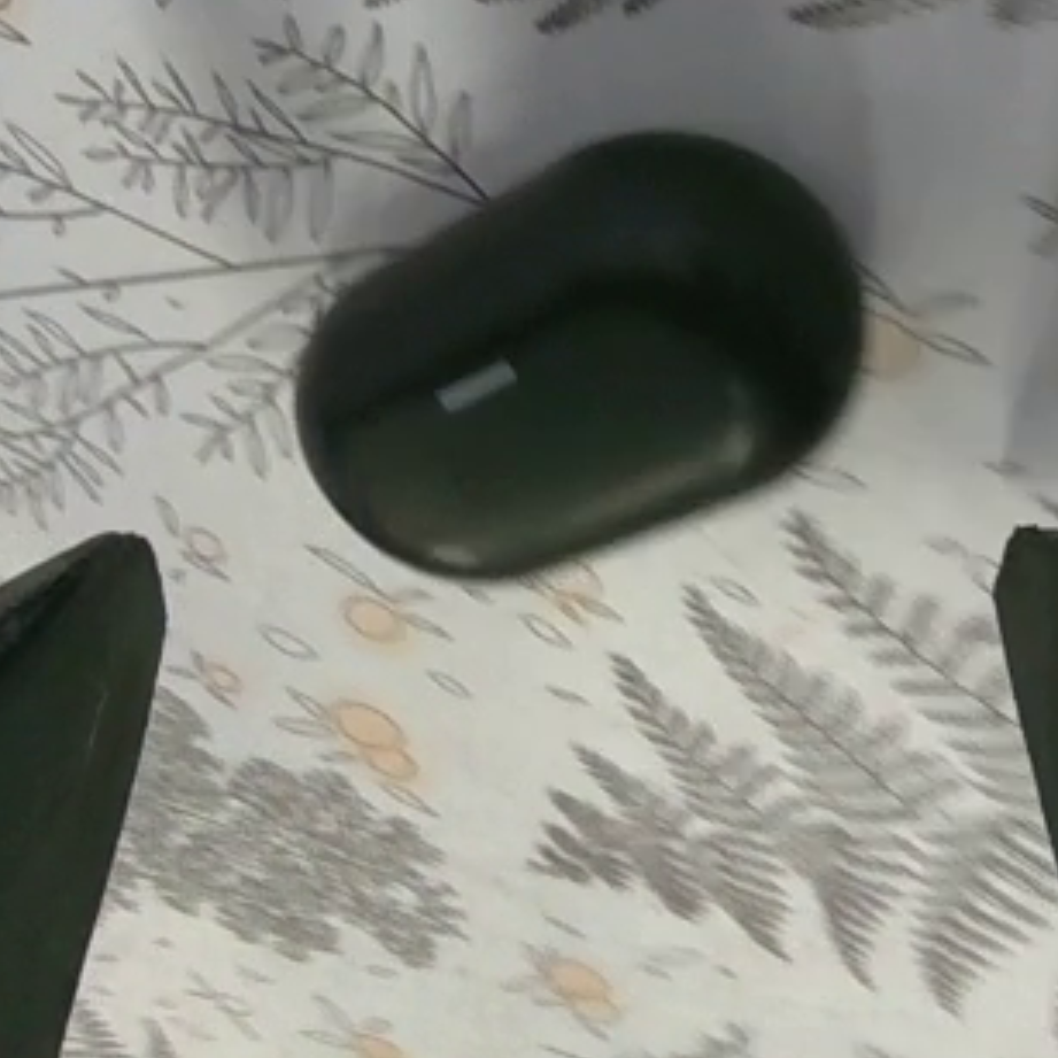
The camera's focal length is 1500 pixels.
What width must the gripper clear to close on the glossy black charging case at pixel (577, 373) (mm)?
36 millimetres
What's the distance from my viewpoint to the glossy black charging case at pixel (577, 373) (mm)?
141 millimetres
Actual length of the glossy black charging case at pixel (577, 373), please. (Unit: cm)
6.2 centimetres
